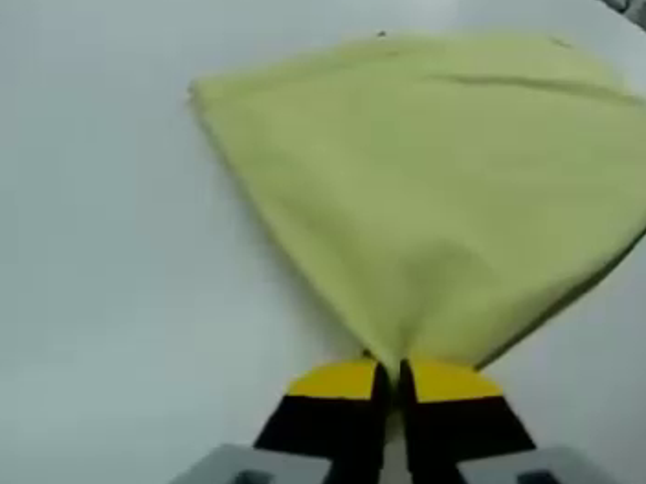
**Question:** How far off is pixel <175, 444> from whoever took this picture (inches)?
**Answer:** 4.5 inches

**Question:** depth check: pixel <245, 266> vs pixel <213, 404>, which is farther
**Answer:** pixel <245, 266>

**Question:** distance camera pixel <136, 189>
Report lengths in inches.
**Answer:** 6.9 inches

